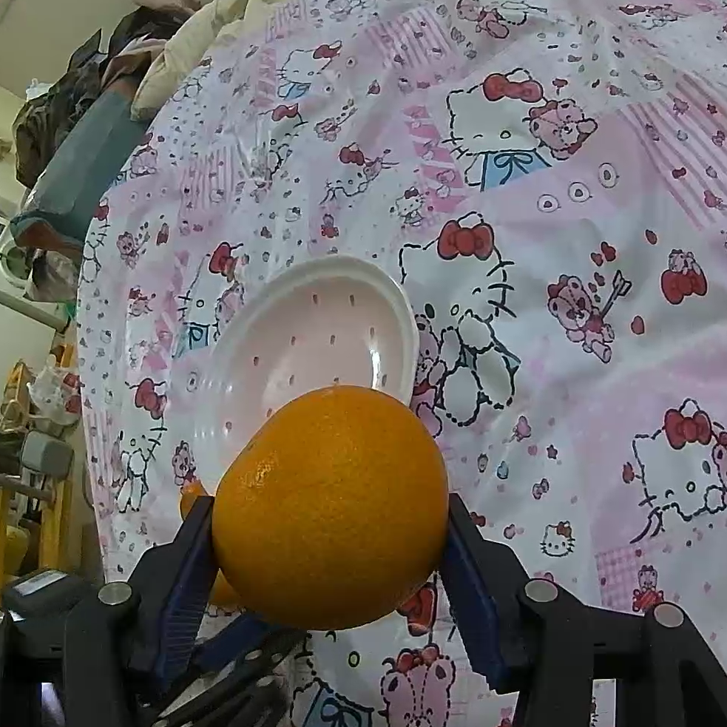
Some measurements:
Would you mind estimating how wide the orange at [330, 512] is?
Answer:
approximately 2in
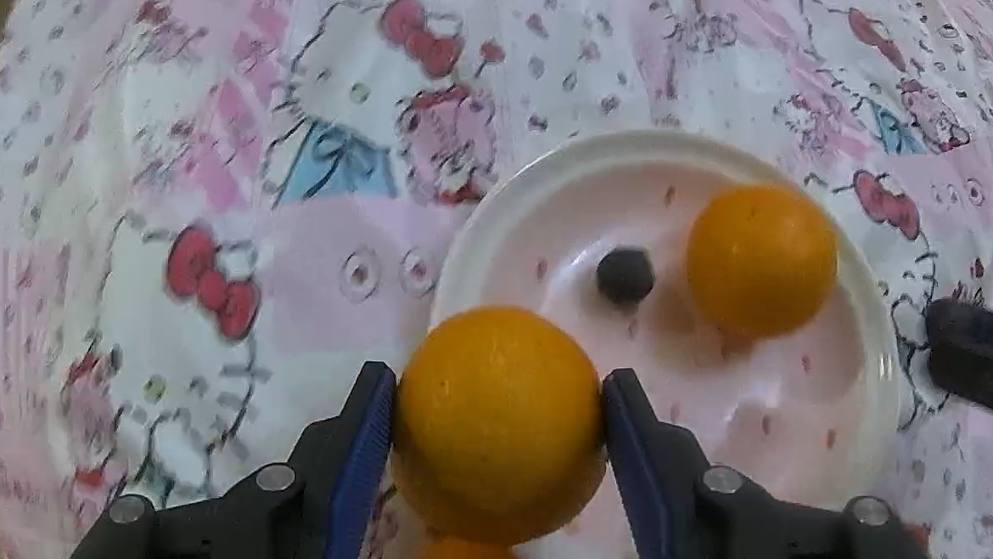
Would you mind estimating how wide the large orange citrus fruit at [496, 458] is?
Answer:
approximately 2in
